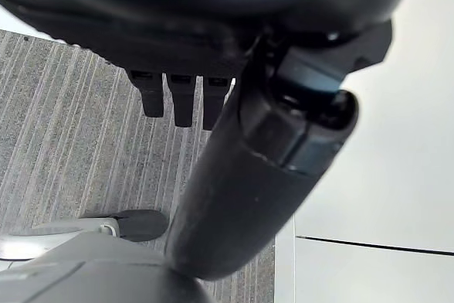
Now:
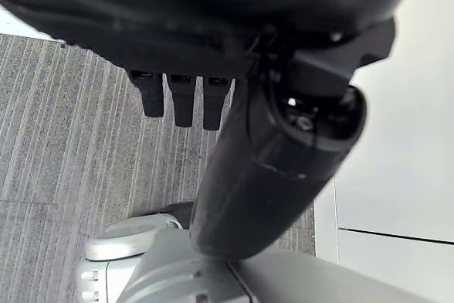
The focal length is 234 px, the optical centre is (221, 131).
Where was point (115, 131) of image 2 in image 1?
[73, 128]
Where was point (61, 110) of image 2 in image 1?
[16, 103]
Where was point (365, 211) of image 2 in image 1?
[320, 218]
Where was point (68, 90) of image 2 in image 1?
[26, 84]
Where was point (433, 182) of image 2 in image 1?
[377, 188]
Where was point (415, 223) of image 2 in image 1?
[362, 229]
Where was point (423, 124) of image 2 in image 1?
[369, 132]
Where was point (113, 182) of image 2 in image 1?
[66, 182]
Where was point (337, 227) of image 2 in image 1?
[295, 236]
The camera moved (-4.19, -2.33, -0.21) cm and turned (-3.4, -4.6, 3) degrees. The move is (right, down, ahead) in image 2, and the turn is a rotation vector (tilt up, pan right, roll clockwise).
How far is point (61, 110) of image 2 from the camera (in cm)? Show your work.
Match in image 1: (16, 103)
Lens distortion: small
Corrected for the turn = (16, 103) rotated by (3.4, 4.6, -3) degrees = (44, 101)
Disparity in x = 44 − 61 = -17 px
Pixels from centre = 44 − 221 = -177 px
Depth = (focal length × move right − pixels from centre × move ahead) / disparity = (234 × (-4.19) − (-177) × (-0.21)) / (-17) = (-980.46 − 37.17) / (-17) = -1017.63 / (-17) = 59.9 cm
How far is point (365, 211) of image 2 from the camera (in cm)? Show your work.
Match in image 1: (320, 218)
Lens distortion: small
Corrected for the turn = (320, 218) rotated by (3.4, 4.6, -3) degrees = (345, 200)
Disparity in x = 345 − 365 = -20 px
Pixels from centre = 345 − 221 = 124 px
Depth = (focal length × move right − pixels from centre × move ahead) / disparity = (234 × (-4.19) − 124 × (-0.21)) / (-20) = (-980.46 − (-26.04)) / (-20) = -954.42 / (-20) = 47.7 cm
